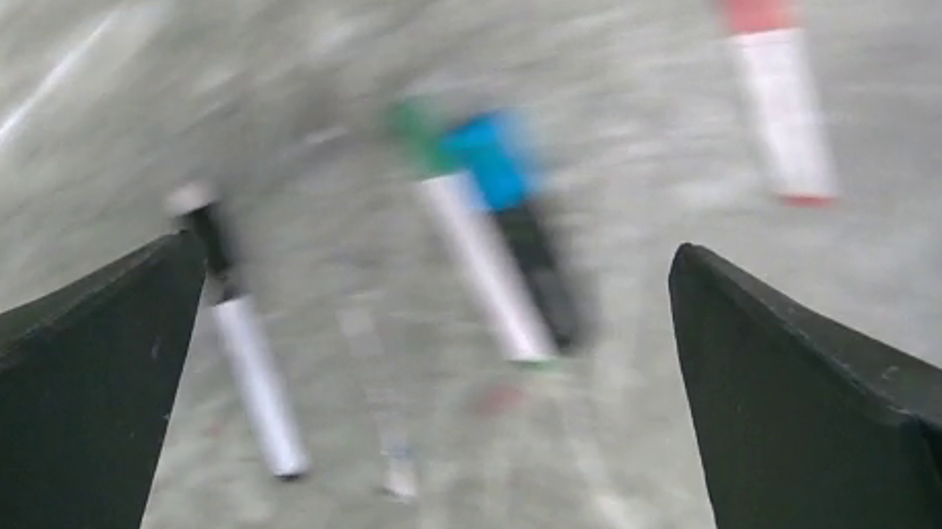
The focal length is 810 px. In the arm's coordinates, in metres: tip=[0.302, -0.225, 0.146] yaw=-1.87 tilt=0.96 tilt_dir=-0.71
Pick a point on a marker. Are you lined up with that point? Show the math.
Marker: pixel (194, 204)
Spot straight below the gripper: (245, 200)
Offset right in the image ≈ -0.016 m
Offset up in the image ≈ -0.001 m
Image right, in the arm's axes = (cos(yaw), sin(yaw)) = (cos(-1.87), sin(-1.87)) = (-0.295, -0.956)
Image up, in the arm's axes = (-sin(yaw), cos(yaw)) = (0.956, -0.295)
Move = offset right × image right + offset up × image up = -0.016 × (-0.295, -0.956) + (-0.001) × (0.956, -0.295) = (0.004, 0.016) m
New position = tip + move = (0.302, -0.225) + (0.004, 0.016) = (0.306, -0.209) m
Distance to move = √(0.004² + 0.016²) = 0.016 m
Lined up (within 0.02 m)? 0.016 < 0.02, so yes
